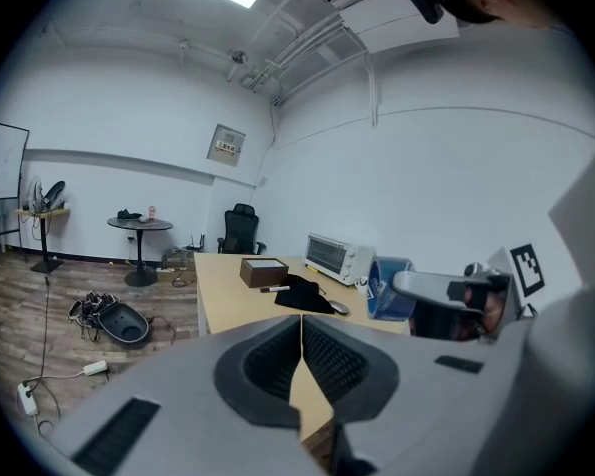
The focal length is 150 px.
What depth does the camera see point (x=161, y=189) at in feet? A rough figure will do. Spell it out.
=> five feet
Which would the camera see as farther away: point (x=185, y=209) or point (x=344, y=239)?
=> point (x=185, y=209)
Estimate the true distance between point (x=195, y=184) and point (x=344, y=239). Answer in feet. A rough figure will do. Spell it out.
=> seven feet
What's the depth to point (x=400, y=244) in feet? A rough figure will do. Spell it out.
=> three feet
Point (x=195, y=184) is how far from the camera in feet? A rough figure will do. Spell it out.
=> six feet
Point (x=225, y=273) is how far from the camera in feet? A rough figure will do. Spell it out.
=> two feet
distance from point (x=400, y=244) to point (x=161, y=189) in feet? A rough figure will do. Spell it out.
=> nine feet
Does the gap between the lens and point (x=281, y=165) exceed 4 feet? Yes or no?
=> yes
